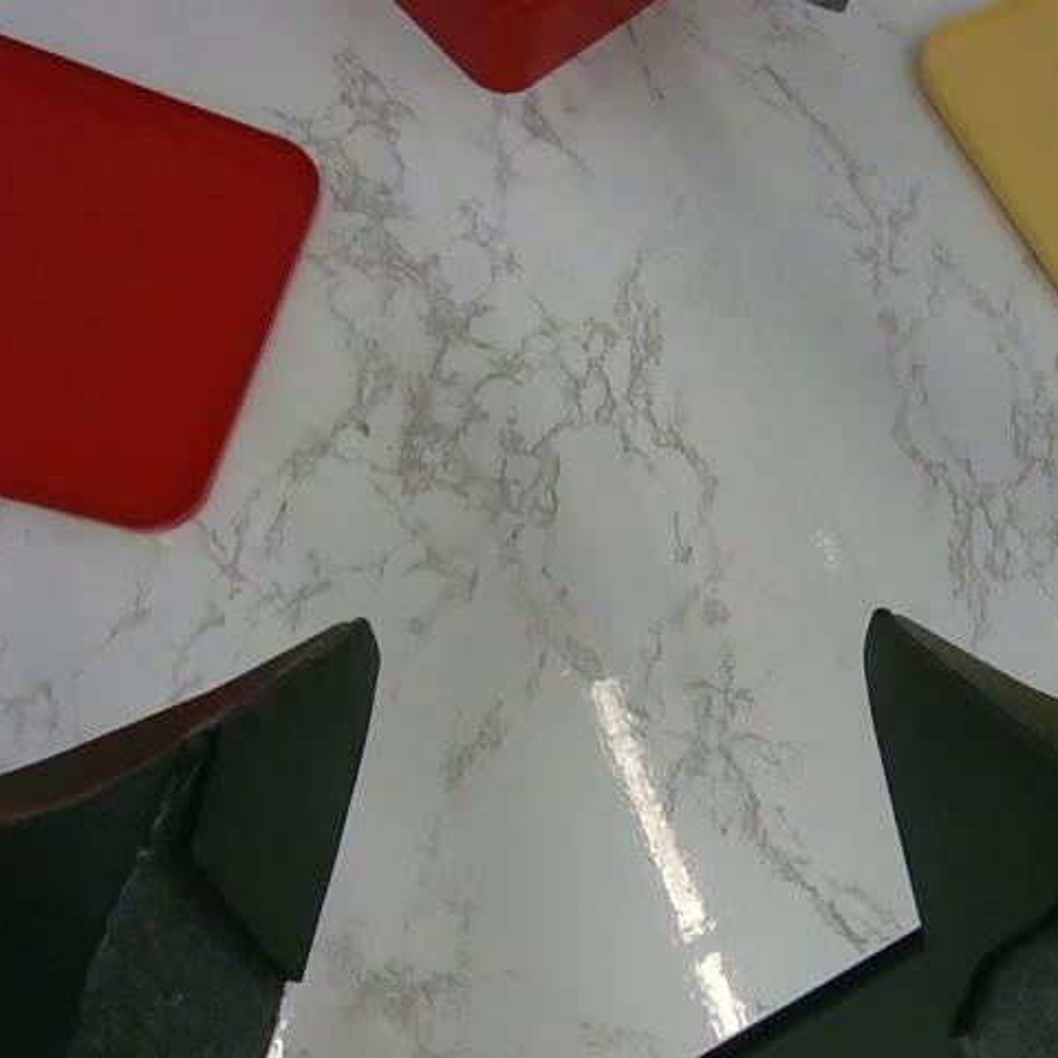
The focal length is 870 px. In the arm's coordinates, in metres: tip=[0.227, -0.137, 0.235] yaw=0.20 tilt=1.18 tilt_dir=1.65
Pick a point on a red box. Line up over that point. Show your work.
Red box: pixel (508, 42)
Where the gripper would land: (471, 724)
Error right in the picture ≈ -0.004 m
Error up in the picture ≈ 0.303 m
Picture right, in the arm's axes = (cos(yaw), sin(yaw)) = (cos(0.20), sin(0.20)) = (0.980, 0.199)
Picture up, in the arm's axes = (-sin(yaw), cos(yaw)) = (-0.199, 0.980)
Move = error right × picture right + error up × picture up = -0.004 × (0.980, 0.199) + 0.303 × (-0.199, 0.980) = (-0.064, 0.296) m
Goal = tip + move = (0.227, -0.137) + (-0.064, 0.296) = (0.163, 0.159) m
Length of the move = √((-0.064)² + 0.296²) = 0.303 m
Already lined up (within 0.02 m)? 0.303 ≥ 0.02, so no
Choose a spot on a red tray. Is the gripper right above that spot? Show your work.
Red tray: pixel (106, 230)
Where the gripper would land: (471, 724)
Error right in the picture ≈ -0.162 m
Error up in the picture ≈ 0.197 m
Picture right, in the arm's axes = (cos(yaw), sin(yaw)) = (cos(0.20), sin(0.20)) = (0.980, 0.199)
Picture up, in the arm's axes = (-sin(yaw), cos(yaw)) = (-0.199, 0.980)
Move = error right × picture right + error up × picture up = -0.162 × (0.980, 0.199) + 0.197 × (-0.199, 0.980) = (-0.198, 0.161) m
Goal = tip + move = (0.227, -0.137) + (-0.198, 0.161) = (0.029, 0.024) m
Length of the move = √((-0.198)² + 0.161²) = 0.255 m
Lined up (within 0.02 m)? 0.255 ≥ 0.02, so no
